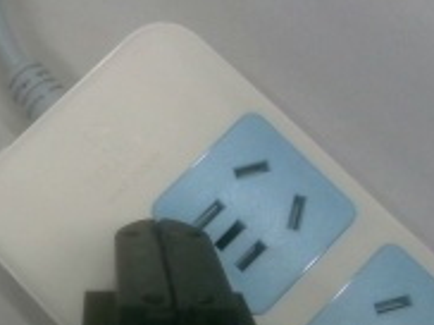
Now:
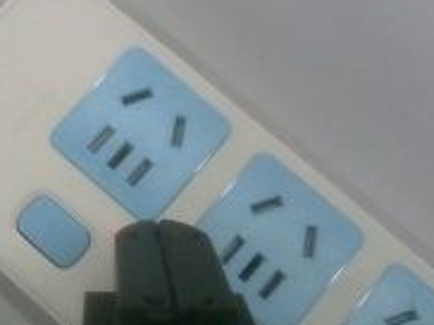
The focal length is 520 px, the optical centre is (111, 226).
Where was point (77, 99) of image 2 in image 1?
[184, 166]
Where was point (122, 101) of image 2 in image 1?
[235, 173]
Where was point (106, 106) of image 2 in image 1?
[216, 177]
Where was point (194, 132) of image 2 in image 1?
[314, 215]
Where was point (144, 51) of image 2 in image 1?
[262, 118]
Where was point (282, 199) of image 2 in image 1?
[411, 299]
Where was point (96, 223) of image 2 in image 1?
hidden
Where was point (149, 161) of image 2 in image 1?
[261, 243]
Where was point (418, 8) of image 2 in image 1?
out of view
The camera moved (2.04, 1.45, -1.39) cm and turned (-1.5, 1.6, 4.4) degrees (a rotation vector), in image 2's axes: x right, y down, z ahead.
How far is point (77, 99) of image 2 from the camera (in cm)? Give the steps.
Match in image 1: (184, 166)
Lens distortion: small
Without the rotation = (184, 166) rotated by (1.5, -1.6, -4.4) degrees = (164, 148)
Disparity in x = 164 - 77 = 87 px
Pixels from centre = 164 - 111 = 53 px
Depth = (focal length × move right - pixels from centre × move ahead) / disparity = (520 × 2.04 - 53 × (-1.39)) / 87 = (1060.8 - (-73.67)) / 87 = 1134.47 / 87 = 13.0 cm
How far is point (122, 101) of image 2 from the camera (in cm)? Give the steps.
Match in image 1: (235, 173)
Lens distortion: small
Without the rotation = (235, 173) rotated by (1.5, -1.6, -4.4) degrees = (215, 151)
Disparity in x = 215 - 122 = 93 px
Pixels from centre = 215 - 111 = 104 px
Depth = (focal length × move right - pixels from centre × move ahead) / disparity = (520 × 2.04 - 104 × (-1.39)) / 93 = (1060.8 - (-144.56)) / 93 = 1205.36 / 93 = 13.0 cm
